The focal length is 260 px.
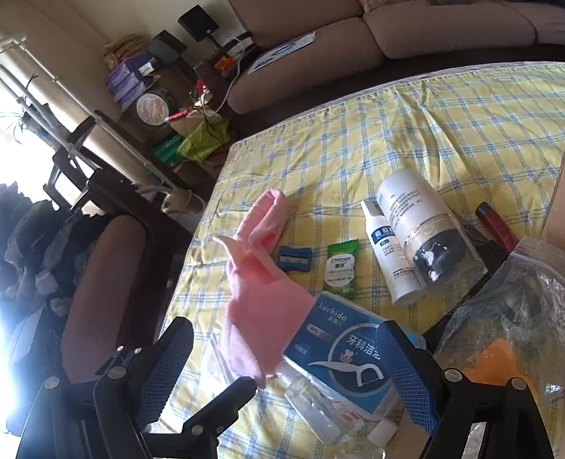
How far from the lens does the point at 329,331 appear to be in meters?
0.160

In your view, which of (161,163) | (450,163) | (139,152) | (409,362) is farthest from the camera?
(161,163)

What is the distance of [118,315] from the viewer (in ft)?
1.981

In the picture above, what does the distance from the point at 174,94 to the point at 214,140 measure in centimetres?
55.4

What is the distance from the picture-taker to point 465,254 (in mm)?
131

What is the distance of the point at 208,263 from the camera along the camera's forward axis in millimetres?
323

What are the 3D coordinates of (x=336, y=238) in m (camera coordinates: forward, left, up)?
(0.239, -0.050, -0.008)

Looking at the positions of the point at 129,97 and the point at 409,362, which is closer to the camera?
the point at 409,362

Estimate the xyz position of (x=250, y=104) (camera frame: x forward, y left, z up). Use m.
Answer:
(0.912, 0.124, 0.481)

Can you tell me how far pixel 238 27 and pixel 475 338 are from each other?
5.720 feet

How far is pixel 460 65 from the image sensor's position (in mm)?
568

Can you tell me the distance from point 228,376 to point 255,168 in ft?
0.952

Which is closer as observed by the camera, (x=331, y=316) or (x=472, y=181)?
(x=331, y=316)

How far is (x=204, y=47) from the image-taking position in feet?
4.295

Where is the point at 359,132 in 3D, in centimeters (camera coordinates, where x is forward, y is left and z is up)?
(30.9, -9.8, 12.6)

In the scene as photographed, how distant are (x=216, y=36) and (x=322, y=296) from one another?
1.716 m

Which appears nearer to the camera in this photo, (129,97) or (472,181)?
(472,181)

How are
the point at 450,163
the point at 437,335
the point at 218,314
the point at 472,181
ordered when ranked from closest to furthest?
the point at 437,335 → the point at 472,181 → the point at 450,163 → the point at 218,314

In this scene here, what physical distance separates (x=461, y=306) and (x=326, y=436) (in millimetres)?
122

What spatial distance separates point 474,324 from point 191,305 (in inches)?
11.57

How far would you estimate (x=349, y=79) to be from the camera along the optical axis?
2.484 ft

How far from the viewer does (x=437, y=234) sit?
142mm

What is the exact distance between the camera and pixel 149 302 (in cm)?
70.6
